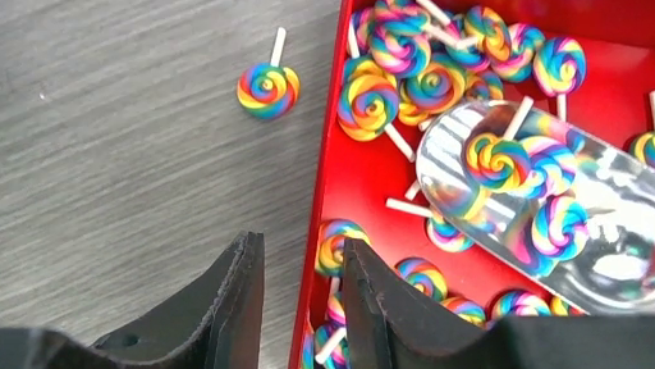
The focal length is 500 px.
Q: Horizontally speaking, is the red tray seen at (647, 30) right of the tool tip? Yes or no?
A: yes
Q: Give me the fingertip distance to the shiny metal scoop. I need it in mm.
A: It's 137 millimetres.
Q: Project the fingertip-to-red tray vector onto the approach axis: how long is it? I need it in mm.
A: Around 103 millimetres forward.
